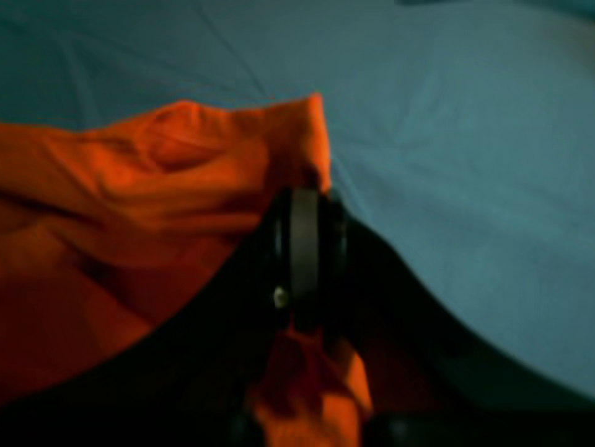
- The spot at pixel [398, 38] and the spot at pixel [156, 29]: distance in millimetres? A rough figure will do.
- roughly 200 mm
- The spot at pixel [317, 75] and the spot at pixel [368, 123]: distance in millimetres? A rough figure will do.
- roughly 57 mm
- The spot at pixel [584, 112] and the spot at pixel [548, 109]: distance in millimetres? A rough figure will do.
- roughly 25 mm
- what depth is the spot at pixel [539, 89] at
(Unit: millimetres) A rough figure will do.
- roughly 236 mm
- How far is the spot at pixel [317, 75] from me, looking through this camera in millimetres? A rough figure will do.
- roughly 260 mm
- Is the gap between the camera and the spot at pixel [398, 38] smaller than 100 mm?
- no
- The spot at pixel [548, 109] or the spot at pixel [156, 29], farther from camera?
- the spot at pixel [156, 29]
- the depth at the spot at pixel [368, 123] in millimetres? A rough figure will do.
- roughly 245 mm
